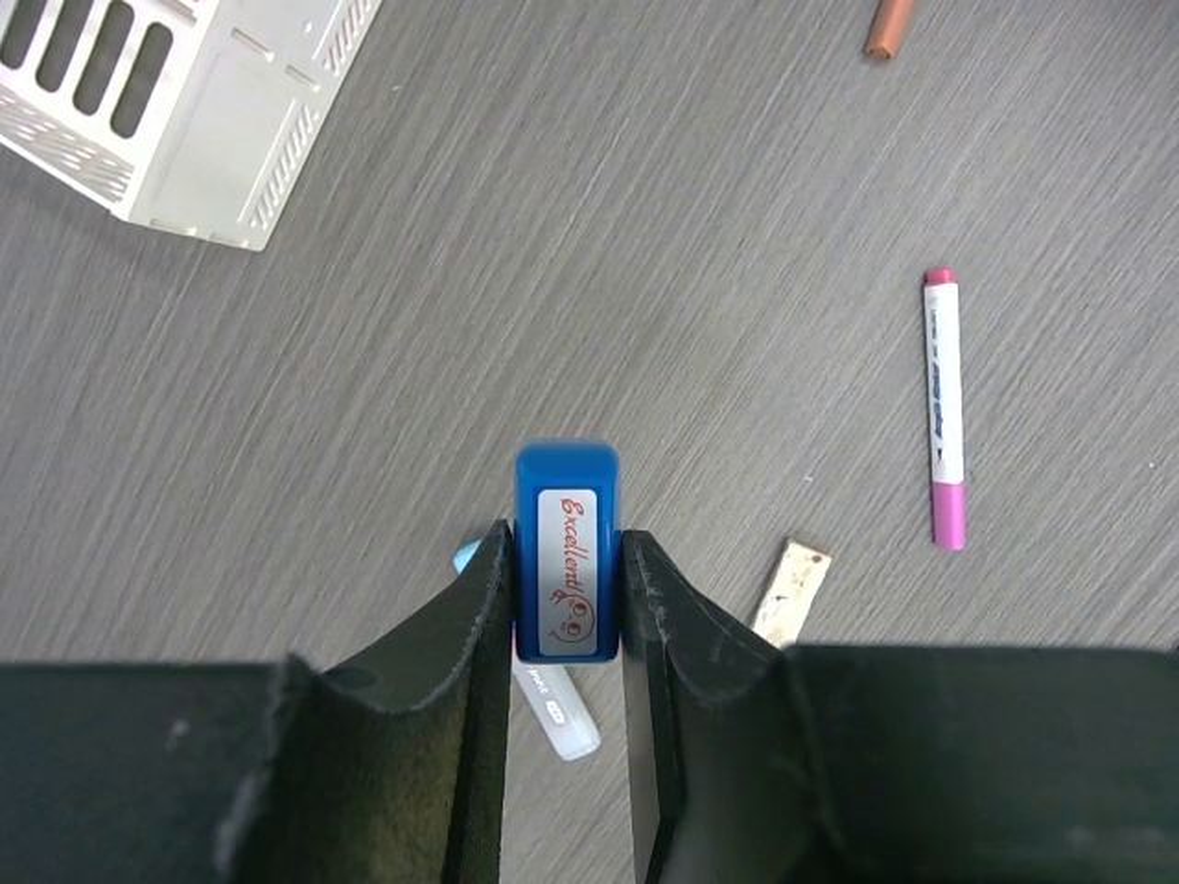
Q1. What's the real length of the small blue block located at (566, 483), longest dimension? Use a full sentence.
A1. Physically, the small blue block located at (566, 483) is about 4.1 cm in length.

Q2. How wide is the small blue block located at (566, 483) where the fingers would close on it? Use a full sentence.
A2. The width across the small blue block located at (566, 483) works out to 1.8 cm.

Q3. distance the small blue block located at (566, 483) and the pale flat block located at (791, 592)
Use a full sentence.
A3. Measured point to point, the small blue block located at (566, 483) and the pale flat block located at (791, 592) are 23.2 cm apart.

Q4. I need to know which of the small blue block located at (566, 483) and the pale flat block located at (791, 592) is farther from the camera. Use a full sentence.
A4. Of the small blue block located at (566, 483) and the pale flat block located at (791, 592), the one with the larger depth is the pale flat block.

